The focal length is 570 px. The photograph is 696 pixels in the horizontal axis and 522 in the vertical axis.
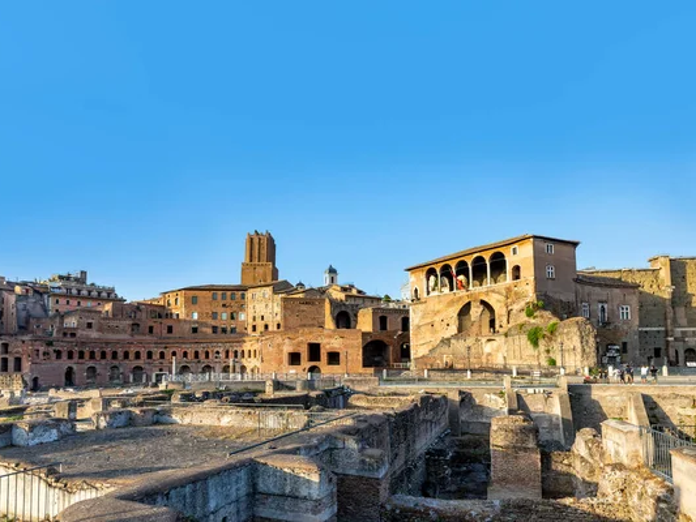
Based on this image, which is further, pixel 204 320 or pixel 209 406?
pixel 204 320

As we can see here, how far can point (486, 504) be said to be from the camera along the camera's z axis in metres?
10.5

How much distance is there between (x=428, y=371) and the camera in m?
37.8

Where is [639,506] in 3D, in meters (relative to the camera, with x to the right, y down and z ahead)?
(5.20, 4.39, 10.22)

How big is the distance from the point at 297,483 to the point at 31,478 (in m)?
3.64

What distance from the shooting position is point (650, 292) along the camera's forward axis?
5770cm

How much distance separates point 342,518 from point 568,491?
963 cm

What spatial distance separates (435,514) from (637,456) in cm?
485

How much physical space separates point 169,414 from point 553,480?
1102 centimetres

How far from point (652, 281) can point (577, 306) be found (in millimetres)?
14090

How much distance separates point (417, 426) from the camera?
58.2ft

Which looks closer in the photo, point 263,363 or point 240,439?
point 240,439

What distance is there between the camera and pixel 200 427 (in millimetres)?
14521

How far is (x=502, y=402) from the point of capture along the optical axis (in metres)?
28.4

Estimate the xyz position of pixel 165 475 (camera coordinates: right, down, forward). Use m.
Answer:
(-2.26, 2.66, 7.13)

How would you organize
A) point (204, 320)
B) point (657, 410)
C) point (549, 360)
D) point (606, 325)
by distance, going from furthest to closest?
point (204, 320) → point (606, 325) → point (549, 360) → point (657, 410)

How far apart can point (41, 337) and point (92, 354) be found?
6.25m

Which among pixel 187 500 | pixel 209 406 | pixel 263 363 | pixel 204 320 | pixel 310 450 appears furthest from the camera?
pixel 204 320

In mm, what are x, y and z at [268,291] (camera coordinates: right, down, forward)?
(-10378, 4022, 74998)

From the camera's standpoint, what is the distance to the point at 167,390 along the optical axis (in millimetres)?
32871

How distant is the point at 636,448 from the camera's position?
12065mm

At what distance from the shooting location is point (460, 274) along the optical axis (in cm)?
5715

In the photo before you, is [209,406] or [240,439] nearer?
[240,439]
